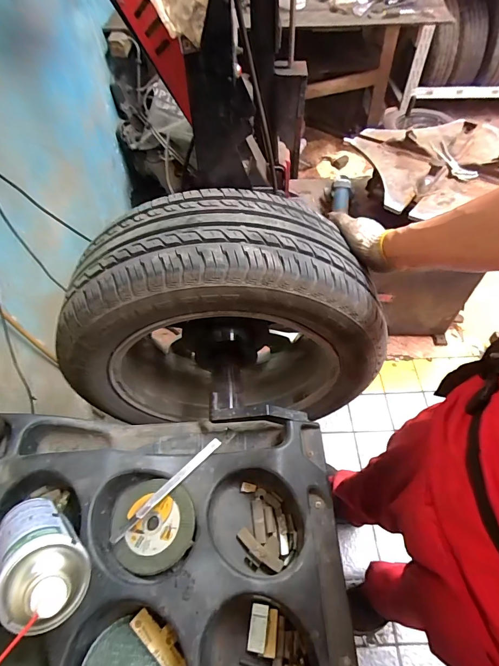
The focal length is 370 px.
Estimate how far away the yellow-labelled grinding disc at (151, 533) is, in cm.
42.4
